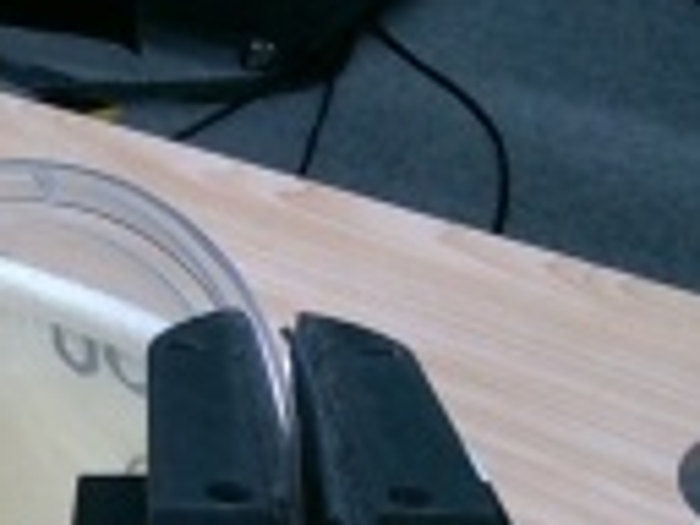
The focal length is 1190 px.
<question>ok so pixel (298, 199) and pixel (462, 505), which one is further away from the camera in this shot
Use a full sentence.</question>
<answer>Of pixel (298, 199) and pixel (462, 505), the one with the larger depth is pixel (298, 199).</answer>
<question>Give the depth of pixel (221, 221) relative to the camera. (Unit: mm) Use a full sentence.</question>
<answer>Relative to the camera, pixel (221, 221) sits at a depth of 521 millimetres.</answer>
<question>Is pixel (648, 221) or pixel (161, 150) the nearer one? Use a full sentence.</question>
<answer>From the camera's viewpoint, the closer of pixel (648, 221) and pixel (161, 150) is pixel (161, 150).</answer>
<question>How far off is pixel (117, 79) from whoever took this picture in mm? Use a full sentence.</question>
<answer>From the lens, pixel (117, 79) is about 1777 millimetres away.</answer>
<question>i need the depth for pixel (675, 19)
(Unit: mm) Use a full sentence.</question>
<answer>Pixel (675, 19) is at a depth of 1905 millimetres.</answer>
